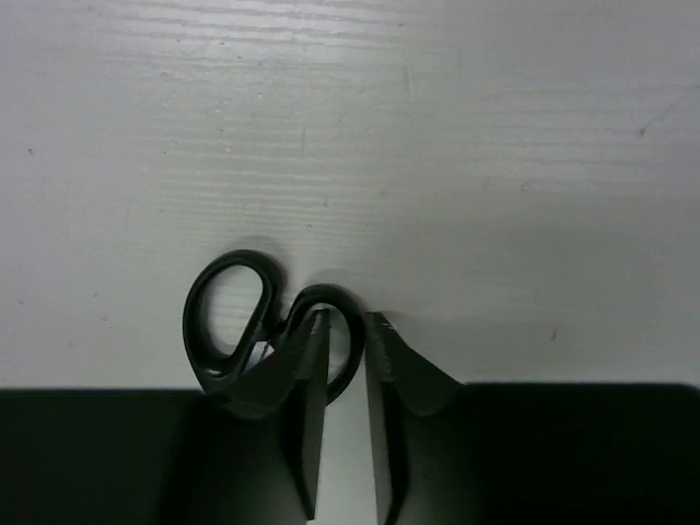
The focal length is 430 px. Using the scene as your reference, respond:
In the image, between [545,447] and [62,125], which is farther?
[62,125]

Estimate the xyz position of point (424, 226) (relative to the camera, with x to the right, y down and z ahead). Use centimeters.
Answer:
(2.6, -1.1, 14.1)

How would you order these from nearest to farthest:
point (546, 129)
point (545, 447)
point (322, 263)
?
point (545, 447) < point (546, 129) < point (322, 263)

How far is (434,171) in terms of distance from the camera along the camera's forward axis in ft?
0.445

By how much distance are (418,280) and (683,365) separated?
0.304 feet

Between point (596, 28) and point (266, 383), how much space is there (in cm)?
12.9

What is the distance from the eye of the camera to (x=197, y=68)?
0.136 m

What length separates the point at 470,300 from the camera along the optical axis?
0.145 m

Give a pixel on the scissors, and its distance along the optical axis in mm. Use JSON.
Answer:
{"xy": [228, 317], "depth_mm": 159}

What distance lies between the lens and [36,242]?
6.33 inches

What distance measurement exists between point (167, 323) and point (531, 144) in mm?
141

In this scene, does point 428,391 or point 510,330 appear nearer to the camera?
point 428,391

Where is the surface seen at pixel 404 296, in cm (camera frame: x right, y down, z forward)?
(2.0, 1.2, 14.8)

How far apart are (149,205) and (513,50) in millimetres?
128

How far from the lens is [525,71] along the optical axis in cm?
12.5

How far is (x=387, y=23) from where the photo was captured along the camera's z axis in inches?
4.96

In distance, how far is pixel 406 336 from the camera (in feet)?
0.498

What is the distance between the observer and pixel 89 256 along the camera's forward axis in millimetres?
159
